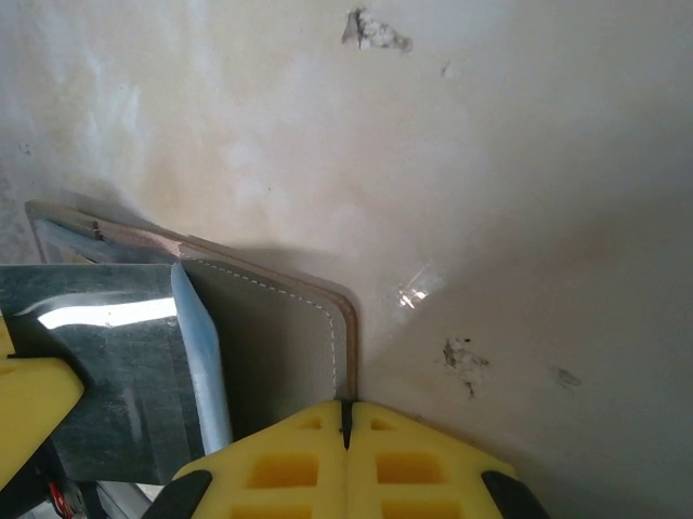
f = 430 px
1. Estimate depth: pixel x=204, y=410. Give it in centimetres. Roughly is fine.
10 centimetres
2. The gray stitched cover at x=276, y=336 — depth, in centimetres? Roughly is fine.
10 centimetres
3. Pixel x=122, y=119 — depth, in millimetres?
120 millimetres
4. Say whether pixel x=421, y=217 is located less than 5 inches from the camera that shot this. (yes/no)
yes
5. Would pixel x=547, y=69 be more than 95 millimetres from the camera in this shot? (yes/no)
no
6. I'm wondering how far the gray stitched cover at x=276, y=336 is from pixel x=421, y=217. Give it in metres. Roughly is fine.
0.05 metres
